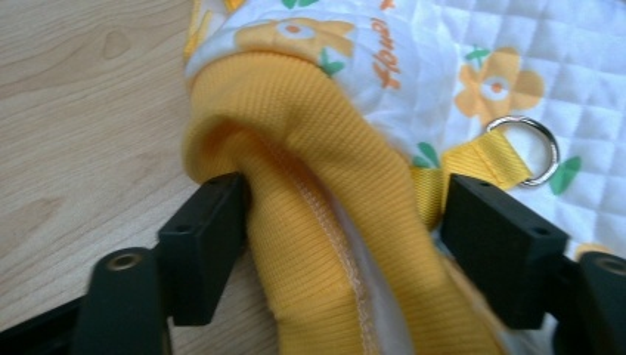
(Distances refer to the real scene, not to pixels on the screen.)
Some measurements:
Report the point-to-point distance between point (600,129) and point (327,187). No need to be exact. Spell it out. Four inches
Please verify whether the lens is less than 2 inches from point (344,234). No
How far does the camera sit from point (344,225)? No need to be exact. Spell it out. Three inches
Depth estimate for point (340,52), please. No need to be exact. Spell it out. Three inches
Give me the depth of point (390,110). No need to be exact. Spell it out. Three inches
Find the depth of point (453,318). No need to be exact. Spell it out. Three inches
What distance is point (600,129) from the camera at? No need to be exact. Spell it out. Four inches
How far does the camera sit from point (327,187)? No need to be exact. Spell it out. Three inches
